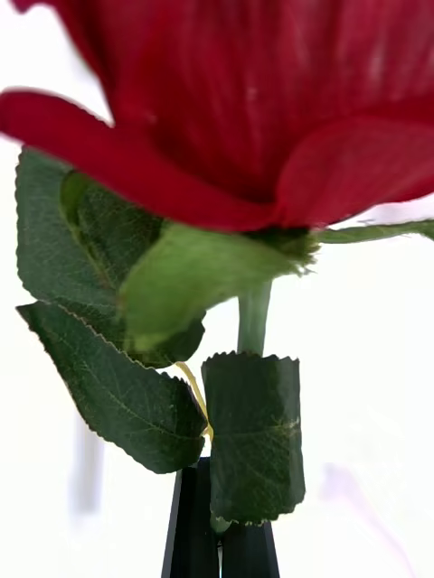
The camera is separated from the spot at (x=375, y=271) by 0.346 meters.
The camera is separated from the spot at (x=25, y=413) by 0.258 meters.
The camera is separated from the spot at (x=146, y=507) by 0.305 meters.
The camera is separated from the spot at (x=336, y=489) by 0.364 meters.
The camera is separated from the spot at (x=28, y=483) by 0.268 meters.
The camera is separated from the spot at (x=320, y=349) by 0.344 meters.
